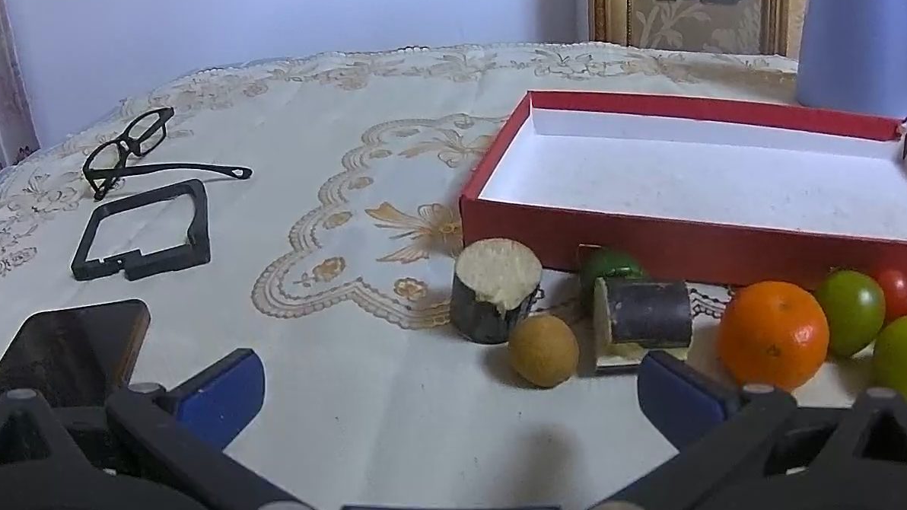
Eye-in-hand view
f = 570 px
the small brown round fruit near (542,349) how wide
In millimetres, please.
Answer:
25 mm
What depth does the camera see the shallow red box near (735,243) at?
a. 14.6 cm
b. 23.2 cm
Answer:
b.
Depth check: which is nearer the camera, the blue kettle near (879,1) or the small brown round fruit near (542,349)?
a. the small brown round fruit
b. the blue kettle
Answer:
a.
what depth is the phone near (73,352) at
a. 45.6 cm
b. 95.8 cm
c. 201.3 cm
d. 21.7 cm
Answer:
d.
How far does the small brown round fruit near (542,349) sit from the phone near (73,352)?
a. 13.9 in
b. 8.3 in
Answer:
b.
